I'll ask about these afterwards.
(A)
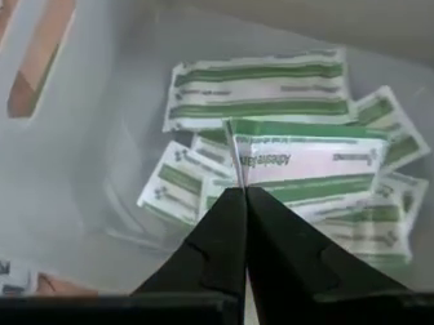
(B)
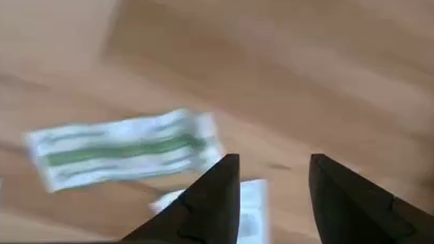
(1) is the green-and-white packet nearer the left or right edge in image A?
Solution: right
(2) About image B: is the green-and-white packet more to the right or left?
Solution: left
